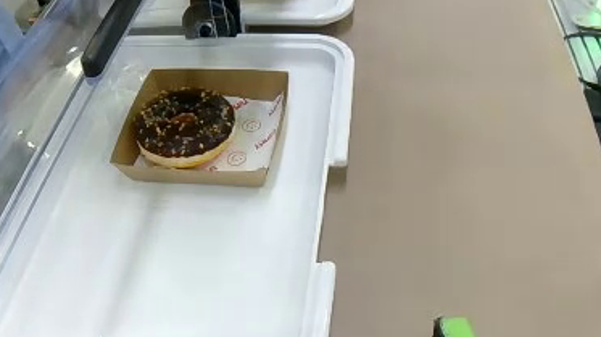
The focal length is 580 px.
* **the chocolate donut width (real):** 0.091 m
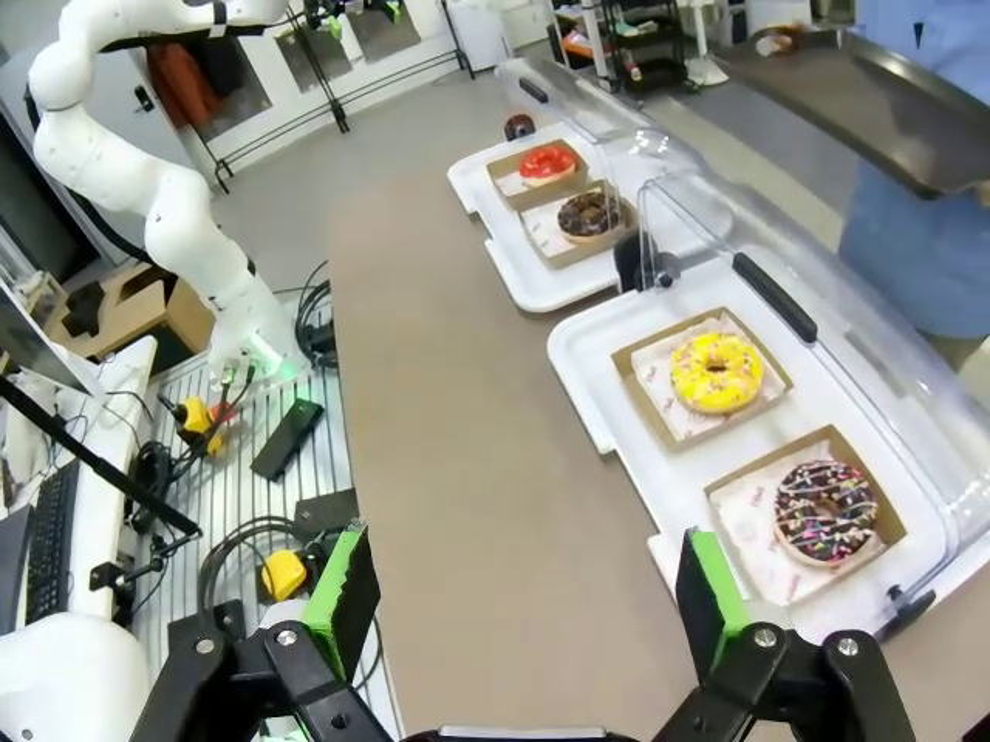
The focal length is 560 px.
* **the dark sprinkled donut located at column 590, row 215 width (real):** 0.082 m
